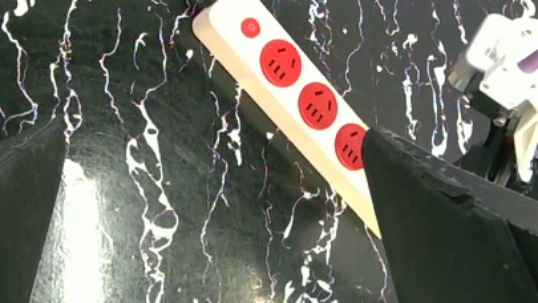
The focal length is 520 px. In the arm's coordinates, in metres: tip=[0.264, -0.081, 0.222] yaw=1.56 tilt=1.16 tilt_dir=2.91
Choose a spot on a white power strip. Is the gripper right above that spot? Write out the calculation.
White power strip: pixel (238, 29)
Going straight down, the gripper lands at: (67, 175)
Error right in the picture ≈ 0.107 m
Error up in the picture ≈ 0.106 m
Picture right, in the arm's axes = (cos(yaw), sin(yaw)) = (cos(1.56), sin(1.56)) = (0.011, 1.000)
Picture up, in the arm's axes = (-sin(yaw), cos(yaw)) = (-1.000, 0.011)
Move = error right · picture right + error up · picture up = 0.107 · (0.011, 1.000) + 0.106 · (-1.000, 0.011) = (-0.105, 0.108) m
New position = tip + move = (0.264, -0.081) + (-0.105, 0.108) = (0.159, 0.027) m
Distance to move = √((-0.105)² + 0.108²) = 0.151 m
Lined up (within 0.02 m)? 0.151 ≥ 0.02, so no
